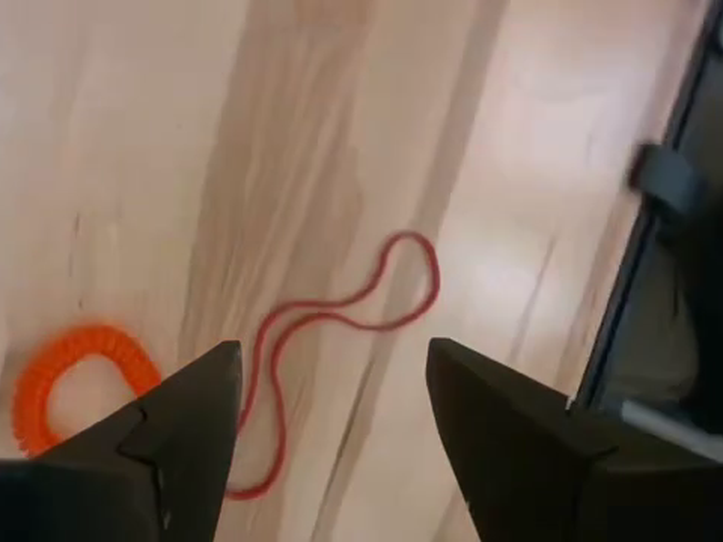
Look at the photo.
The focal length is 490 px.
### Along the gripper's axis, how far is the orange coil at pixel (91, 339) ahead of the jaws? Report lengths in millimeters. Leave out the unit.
47

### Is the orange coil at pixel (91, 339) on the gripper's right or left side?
left

